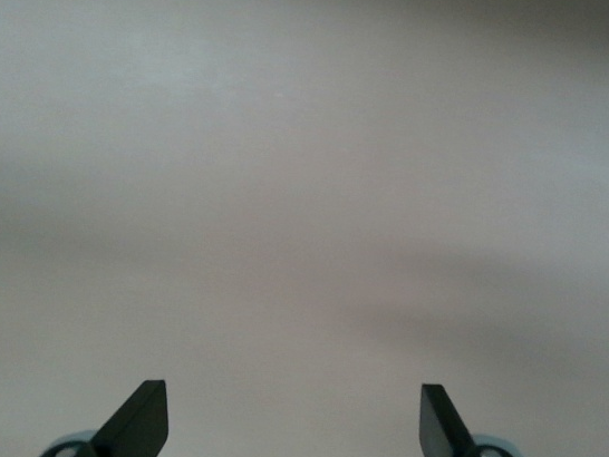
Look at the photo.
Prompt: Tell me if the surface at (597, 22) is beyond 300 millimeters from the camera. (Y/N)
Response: Y.

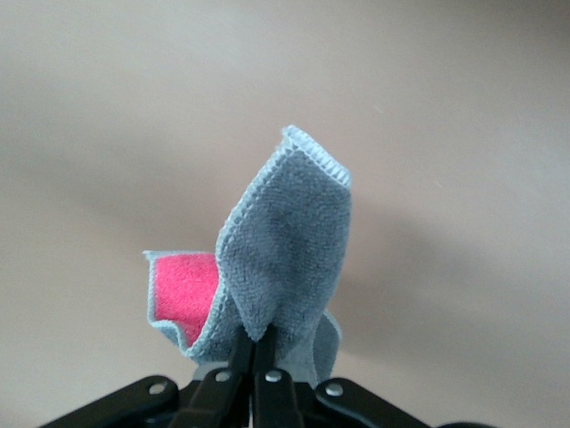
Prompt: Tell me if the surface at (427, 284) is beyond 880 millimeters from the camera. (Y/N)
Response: N.

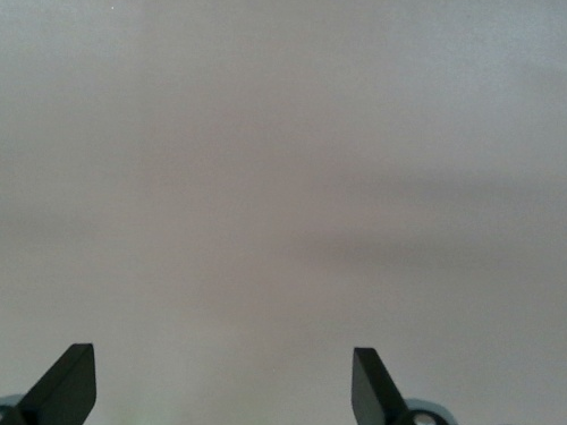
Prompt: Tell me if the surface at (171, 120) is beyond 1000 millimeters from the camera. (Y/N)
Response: N.

